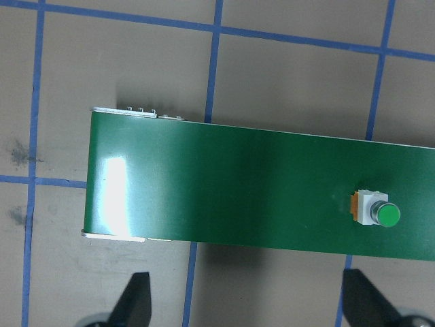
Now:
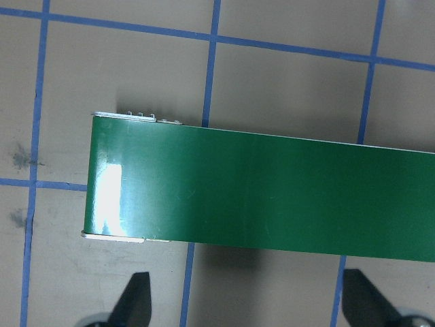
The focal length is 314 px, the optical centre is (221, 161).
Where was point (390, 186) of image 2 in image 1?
[400, 184]
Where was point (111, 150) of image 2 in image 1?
[110, 147]
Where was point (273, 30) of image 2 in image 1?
[279, 21]
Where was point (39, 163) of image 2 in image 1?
[37, 160]
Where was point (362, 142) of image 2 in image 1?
[371, 138]
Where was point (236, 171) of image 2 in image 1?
[240, 168]
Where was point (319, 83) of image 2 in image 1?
[326, 76]
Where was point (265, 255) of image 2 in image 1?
[268, 254]
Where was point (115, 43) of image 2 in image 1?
[115, 35]
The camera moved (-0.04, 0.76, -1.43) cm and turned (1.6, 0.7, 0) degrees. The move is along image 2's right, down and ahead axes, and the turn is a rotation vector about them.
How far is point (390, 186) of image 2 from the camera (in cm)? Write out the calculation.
In image 1: (400, 184)
Lens distortion: small
Corrected for the turn = (400, 184) rotated by (-1.6, -0.7, 0) degrees = (395, 193)
Parallax in y = 193 - 186 = 7 px, too small to triangulate
Estimated depth ≈ 42.3 cm
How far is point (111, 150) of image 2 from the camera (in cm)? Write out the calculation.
In image 1: (110, 147)
Lens distortion: small
Corrected for the turn = (110, 147) rotated by (-1.6, -0.7, 0) degrees = (106, 156)
Parallax in y = 156 - 150 = 6 px, too small to triangulate
Estimated depth ≈ 39.8 cm
